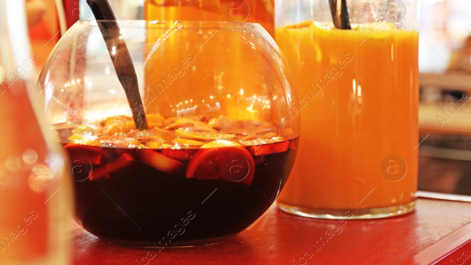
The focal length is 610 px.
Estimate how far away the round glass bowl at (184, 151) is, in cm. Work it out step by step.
Edges: (46, 115), (299, 115)
Real size ≈ 20.4 cm
Size in the image = 299 - 46 = 253 px
Depth = focal length × real size / size in the image = 610 × 20.4 / 253 = 49.2 cm
